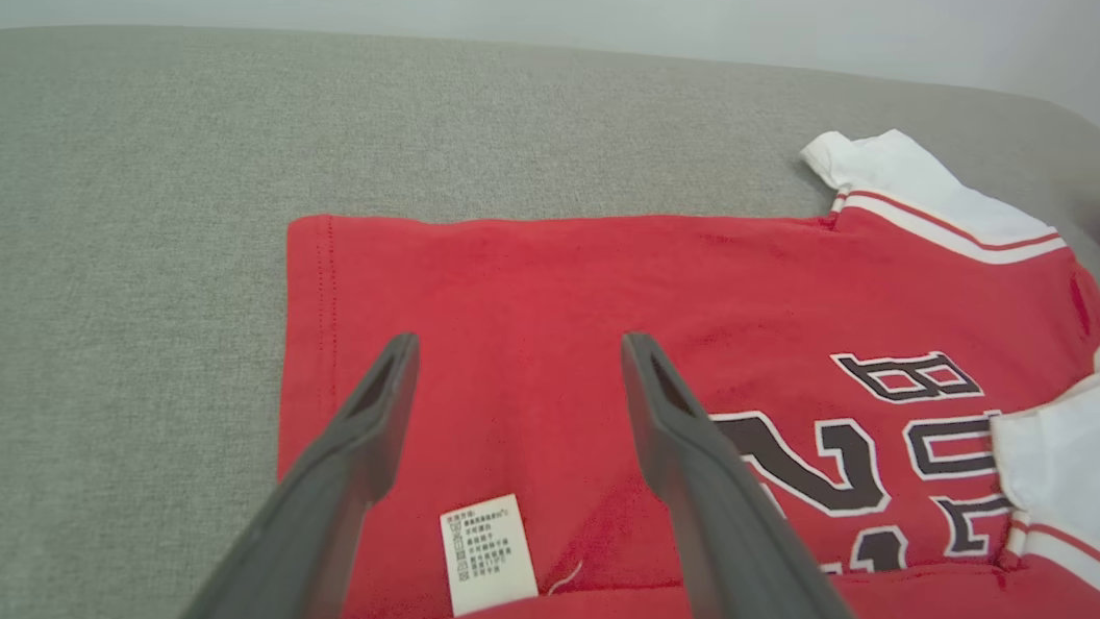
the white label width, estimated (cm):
2.5
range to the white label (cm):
15.8
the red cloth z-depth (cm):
21.8
